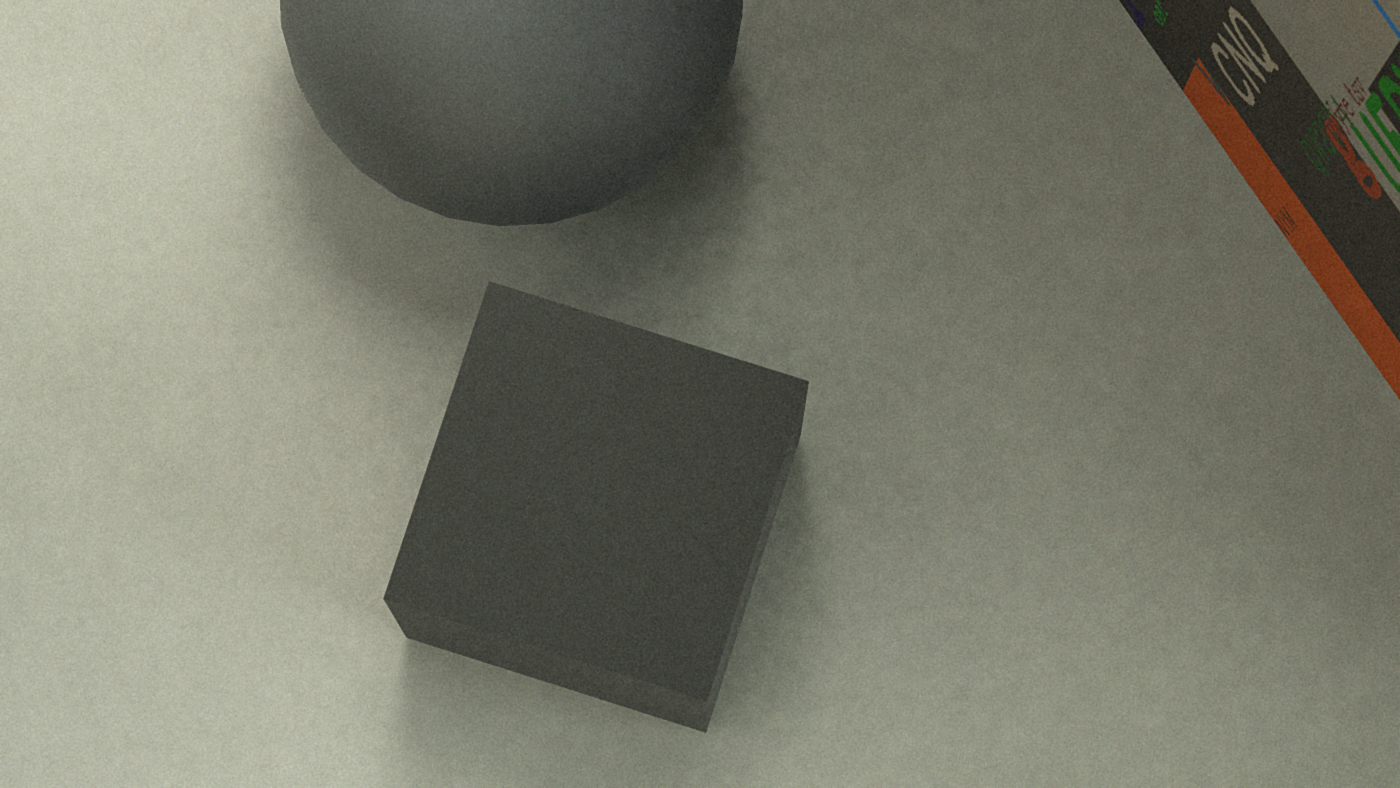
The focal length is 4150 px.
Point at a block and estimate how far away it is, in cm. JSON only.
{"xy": [596, 506], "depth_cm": 48.6}
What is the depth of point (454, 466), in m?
0.487
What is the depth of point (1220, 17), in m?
0.498
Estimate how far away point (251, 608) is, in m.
0.524
